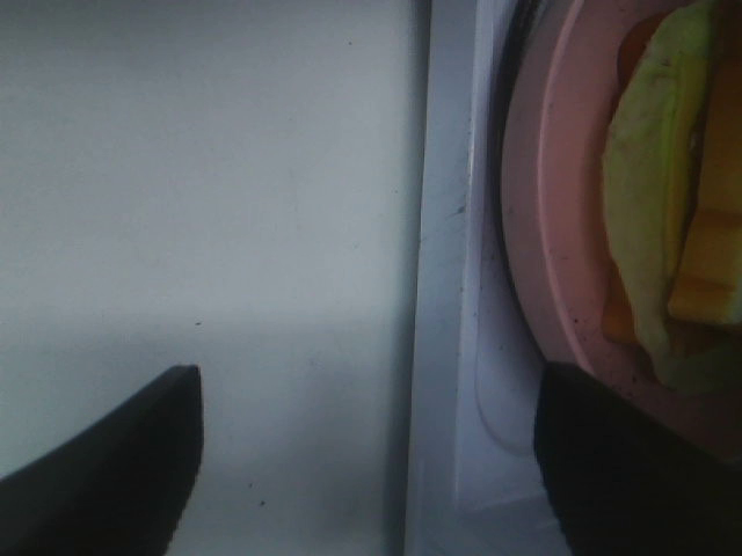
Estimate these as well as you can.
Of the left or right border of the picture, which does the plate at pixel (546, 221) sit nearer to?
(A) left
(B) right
B

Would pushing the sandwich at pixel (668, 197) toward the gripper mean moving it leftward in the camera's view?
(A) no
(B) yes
B

